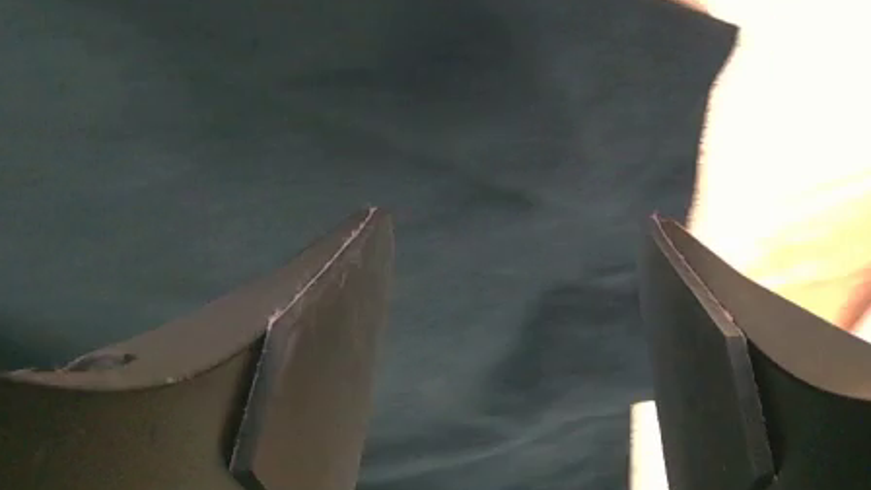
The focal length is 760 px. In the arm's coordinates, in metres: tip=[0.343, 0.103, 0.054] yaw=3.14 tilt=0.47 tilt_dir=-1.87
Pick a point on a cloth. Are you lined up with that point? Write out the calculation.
Cloth: pixel (174, 61)
Spot straight below the gripper: (488, 146)
Offset right in the picture: about -0.068 m
Offset up in the picture: about 0.026 m
Picture right, in the arm's axes = (cos(yaw), sin(yaw)) = (cos(3.14), sin(3.14)) = (-1.000, 0.002)
Picture up, in the arm's axes = (-sin(yaw), cos(yaw)) = (-0.002, -1.000)
Move = offset right * picture right + offset up * picture up = -0.068 * (-1.000, 0.002) + 0.026 * (-0.002, -1.000) = (0.068, -0.026) m
Goal = tip + move = (0.343, 0.103) + (0.068, -0.026) = (0.411, 0.077) m
Length of the move = sqrt(0.068^2 + (-0.026)^2) = 0.073 m
Lined up (within 0.02 m)? 0.073 >= 0.02, so no
